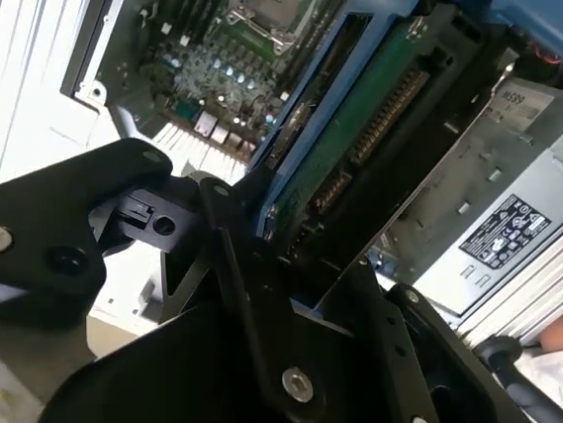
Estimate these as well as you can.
Is the spot at pixel [4, 42] nearer to the camera than the spot at pixel [462, 412], or the other way round?
Answer:
The spot at pixel [462, 412]
Give the depth of the disk at [355, 145] relative to the camera.
Answer:
3.8 inches
Distance from the disk at [355, 145] to the spot at pixel [184, 41]?
Answer:
13.8 inches
